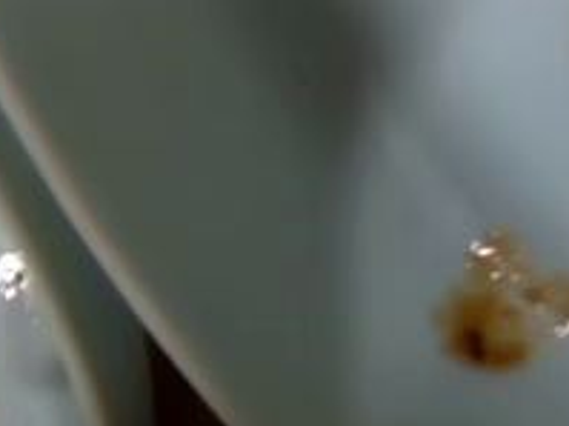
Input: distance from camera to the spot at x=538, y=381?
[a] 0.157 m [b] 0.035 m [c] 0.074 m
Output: [c]
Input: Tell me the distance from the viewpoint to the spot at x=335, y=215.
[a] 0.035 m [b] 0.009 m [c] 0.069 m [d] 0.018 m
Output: [c]
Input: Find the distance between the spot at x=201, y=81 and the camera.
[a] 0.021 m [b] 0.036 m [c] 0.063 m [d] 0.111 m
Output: [c]
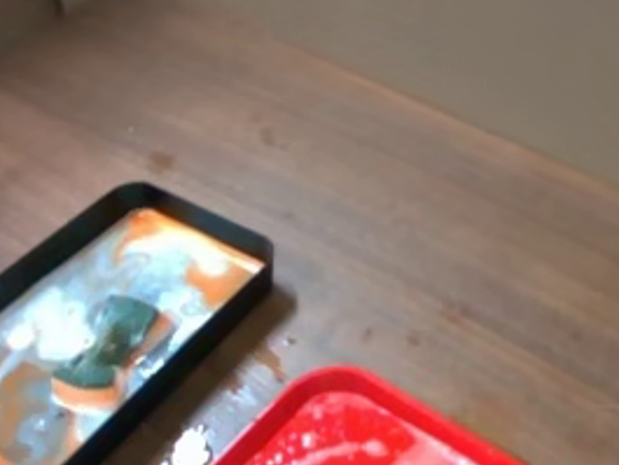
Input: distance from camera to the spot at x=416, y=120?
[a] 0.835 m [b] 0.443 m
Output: [a]
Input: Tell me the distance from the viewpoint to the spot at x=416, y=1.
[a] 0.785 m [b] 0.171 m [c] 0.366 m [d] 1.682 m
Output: [a]
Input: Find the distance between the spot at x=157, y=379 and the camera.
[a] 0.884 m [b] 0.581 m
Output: [b]
